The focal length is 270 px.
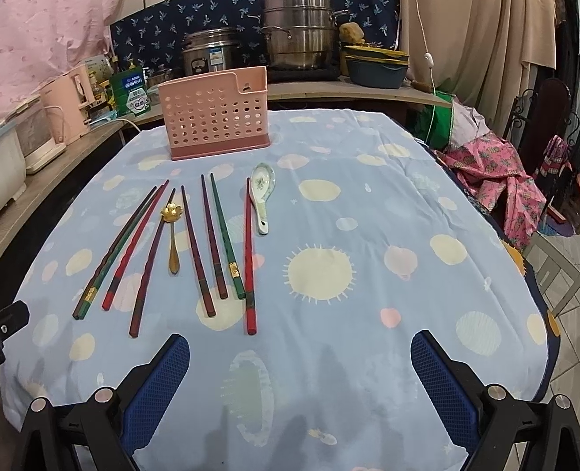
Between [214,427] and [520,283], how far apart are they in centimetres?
32.3

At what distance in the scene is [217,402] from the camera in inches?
6.39

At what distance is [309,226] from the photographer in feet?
0.979

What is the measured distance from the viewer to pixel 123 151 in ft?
1.795

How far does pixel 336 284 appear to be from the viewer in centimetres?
24.0

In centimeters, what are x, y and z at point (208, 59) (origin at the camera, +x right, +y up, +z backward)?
(-32.4, 69.8, -88.2)

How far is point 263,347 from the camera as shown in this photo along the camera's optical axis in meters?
0.196

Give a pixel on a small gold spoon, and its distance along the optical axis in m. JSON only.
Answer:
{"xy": [172, 237], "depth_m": 0.299}

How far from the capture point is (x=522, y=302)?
20.0 centimetres

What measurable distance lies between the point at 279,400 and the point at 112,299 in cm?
19.7

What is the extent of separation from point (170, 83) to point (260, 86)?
0.541 feet

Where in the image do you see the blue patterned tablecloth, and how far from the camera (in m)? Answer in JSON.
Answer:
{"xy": [388, 237], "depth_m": 0.280}

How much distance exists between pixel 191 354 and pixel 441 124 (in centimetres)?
106.7

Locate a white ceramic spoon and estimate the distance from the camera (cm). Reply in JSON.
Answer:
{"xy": [263, 193], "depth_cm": 34.9}

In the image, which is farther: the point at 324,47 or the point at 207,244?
the point at 324,47

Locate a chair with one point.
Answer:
(552, 109)

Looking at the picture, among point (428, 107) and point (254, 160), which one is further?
point (428, 107)

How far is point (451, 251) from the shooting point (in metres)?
0.261

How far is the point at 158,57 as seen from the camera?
1087 millimetres

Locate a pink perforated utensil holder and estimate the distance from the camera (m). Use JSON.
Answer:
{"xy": [216, 115], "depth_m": 0.422}

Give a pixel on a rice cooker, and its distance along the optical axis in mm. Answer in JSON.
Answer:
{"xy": [207, 56], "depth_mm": 874}

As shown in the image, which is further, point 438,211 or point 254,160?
point 254,160

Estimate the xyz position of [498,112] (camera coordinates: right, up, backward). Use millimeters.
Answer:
(980, 627, -934)
